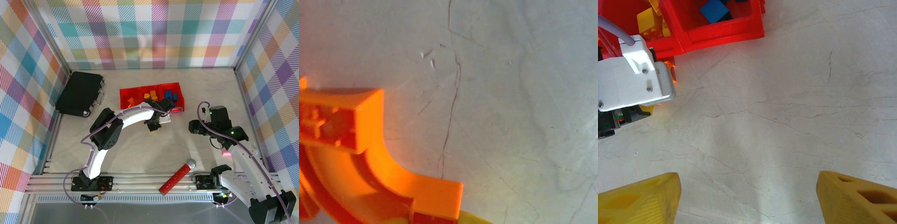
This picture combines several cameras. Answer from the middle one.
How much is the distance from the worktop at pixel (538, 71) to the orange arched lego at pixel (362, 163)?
65 mm

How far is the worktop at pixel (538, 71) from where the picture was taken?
79 mm

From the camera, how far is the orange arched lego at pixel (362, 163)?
89 mm

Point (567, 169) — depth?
89 mm

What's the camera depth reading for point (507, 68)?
80 mm

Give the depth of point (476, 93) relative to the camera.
84 mm

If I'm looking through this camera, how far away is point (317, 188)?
95 mm

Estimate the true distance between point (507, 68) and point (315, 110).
59 mm

